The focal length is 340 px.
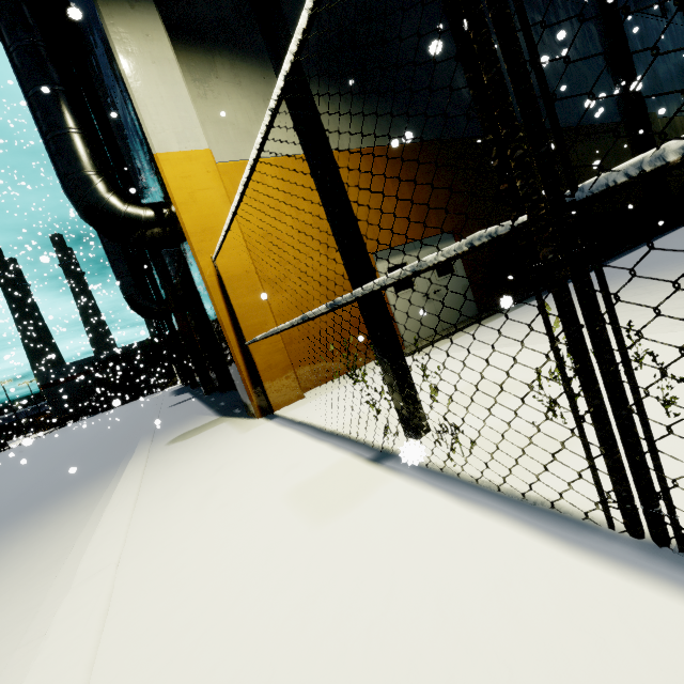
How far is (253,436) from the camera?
16.9 ft

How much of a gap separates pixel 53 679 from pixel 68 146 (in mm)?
8032

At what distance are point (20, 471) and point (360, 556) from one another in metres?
18.9

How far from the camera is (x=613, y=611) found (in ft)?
3.80

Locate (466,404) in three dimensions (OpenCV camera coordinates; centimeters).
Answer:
(124, 62, 340)

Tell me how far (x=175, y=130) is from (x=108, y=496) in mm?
6311

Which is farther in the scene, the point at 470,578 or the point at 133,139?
the point at 133,139

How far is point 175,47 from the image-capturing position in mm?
6672

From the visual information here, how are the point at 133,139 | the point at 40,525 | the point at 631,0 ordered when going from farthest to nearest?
the point at 631,0
the point at 133,139
the point at 40,525

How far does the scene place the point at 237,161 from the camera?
23.0 ft

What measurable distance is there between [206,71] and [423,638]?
917 centimetres

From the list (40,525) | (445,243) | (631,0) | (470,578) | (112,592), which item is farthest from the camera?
(631,0)

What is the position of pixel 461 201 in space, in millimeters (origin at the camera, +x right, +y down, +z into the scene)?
(3438, -4055, 9867)

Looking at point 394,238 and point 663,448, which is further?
point 394,238

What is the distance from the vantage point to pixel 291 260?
7.34 metres

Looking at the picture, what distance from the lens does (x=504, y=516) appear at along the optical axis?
5.76ft

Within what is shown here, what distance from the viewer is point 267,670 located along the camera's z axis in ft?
4.57

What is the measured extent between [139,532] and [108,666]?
1.62 metres

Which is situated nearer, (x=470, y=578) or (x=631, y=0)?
(x=470, y=578)

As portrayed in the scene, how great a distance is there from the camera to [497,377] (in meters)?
3.83

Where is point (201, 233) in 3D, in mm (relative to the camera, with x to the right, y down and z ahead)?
(-2499, -1929, 6082)

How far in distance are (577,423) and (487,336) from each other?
5.88 m

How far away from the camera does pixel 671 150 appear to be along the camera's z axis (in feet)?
3.07
